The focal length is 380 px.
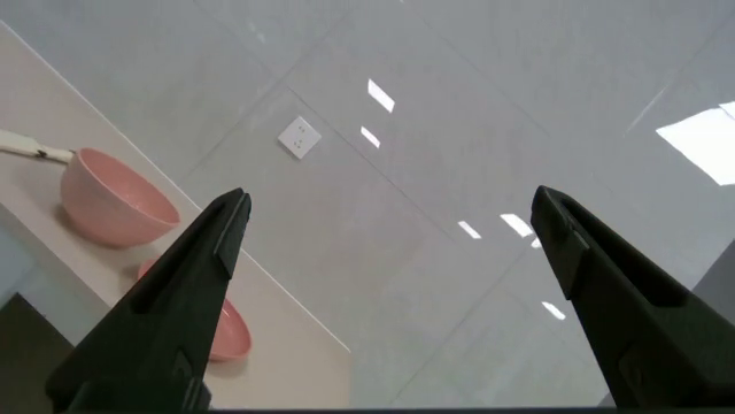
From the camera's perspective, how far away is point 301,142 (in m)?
1.035

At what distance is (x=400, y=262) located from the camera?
39.44 inches

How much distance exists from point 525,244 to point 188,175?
94.2 centimetres

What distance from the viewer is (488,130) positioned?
1033 millimetres

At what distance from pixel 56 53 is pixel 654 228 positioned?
1759mm

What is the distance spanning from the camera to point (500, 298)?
99.4 centimetres

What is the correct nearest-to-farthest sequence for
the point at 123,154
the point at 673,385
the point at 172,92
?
the point at 673,385 → the point at 123,154 → the point at 172,92

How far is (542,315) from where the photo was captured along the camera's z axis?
3.247 feet

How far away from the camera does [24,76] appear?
0.777 meters

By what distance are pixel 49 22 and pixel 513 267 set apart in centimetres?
149.6

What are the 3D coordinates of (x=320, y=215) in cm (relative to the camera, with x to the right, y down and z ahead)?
(-11.5, 2.1, 101.4)

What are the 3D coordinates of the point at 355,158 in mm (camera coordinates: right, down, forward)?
(-22, -137, 1029)

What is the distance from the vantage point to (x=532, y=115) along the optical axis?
1035mm

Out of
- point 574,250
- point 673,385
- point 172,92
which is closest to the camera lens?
point 673,385

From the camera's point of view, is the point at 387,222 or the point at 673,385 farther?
the point at 387,222

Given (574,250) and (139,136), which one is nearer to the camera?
(574,250)

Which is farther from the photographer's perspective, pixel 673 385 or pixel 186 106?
pixel 186 106

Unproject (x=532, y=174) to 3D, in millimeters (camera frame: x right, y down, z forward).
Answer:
(467, -93, 1022)

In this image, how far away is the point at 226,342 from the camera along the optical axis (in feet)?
1.642

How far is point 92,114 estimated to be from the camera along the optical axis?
92.3 cm

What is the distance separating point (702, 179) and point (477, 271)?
686mm

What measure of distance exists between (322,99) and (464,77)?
1.334ft

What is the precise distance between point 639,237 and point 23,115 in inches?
54.69
